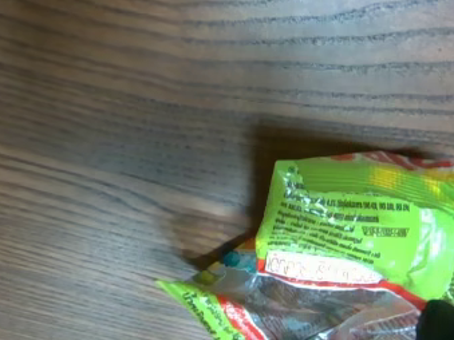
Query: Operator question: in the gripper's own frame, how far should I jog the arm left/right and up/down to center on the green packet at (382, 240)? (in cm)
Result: Move the gripper 7.5 cm right and 2.2 cm down.
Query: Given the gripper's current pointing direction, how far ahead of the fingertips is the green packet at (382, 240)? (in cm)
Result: 6.2 cm or so.
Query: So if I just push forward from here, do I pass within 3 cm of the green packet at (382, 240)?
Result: No
